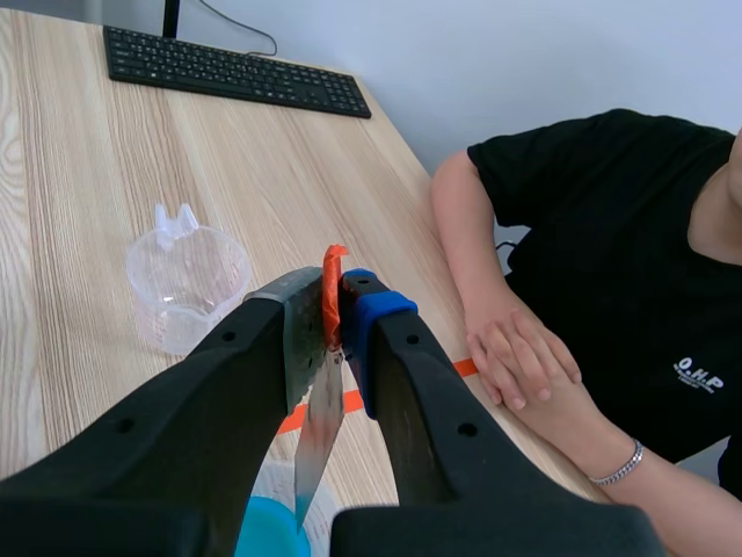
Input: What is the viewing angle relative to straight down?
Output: Approximately 47 deg.
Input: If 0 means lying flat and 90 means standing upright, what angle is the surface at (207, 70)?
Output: Approximately 5 deg.
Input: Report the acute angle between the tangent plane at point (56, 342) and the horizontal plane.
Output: Approximately 0 deg.
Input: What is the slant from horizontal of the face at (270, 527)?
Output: Approximately 38 deg.
